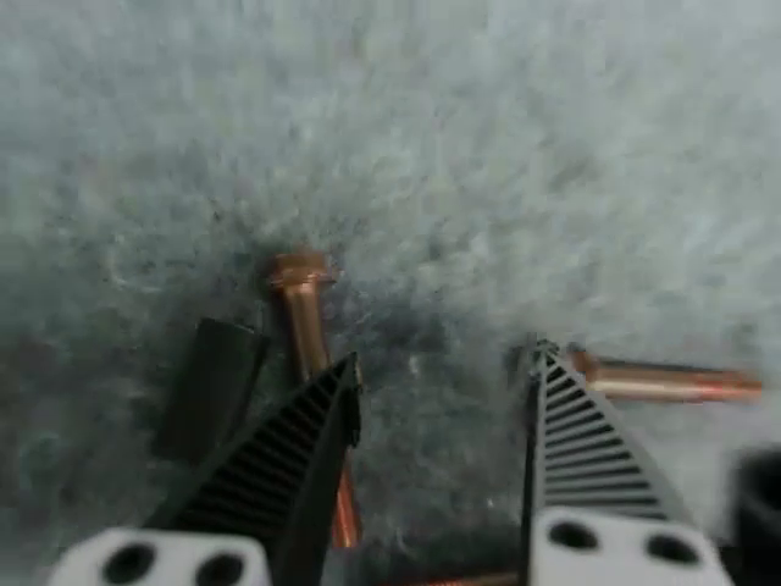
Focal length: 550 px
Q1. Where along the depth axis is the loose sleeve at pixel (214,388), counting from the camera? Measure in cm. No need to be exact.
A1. Approximately 13 centimeters

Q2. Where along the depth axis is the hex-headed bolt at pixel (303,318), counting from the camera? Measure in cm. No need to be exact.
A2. Approximately 14 centimeters

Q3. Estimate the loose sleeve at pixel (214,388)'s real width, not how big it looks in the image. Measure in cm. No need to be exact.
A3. Approximately 2 centimeters

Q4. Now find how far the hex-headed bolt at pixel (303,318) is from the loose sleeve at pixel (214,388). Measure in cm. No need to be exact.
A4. Approximately 3 centimeters

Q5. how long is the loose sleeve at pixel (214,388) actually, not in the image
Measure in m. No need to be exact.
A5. Approximately 0.03 meters

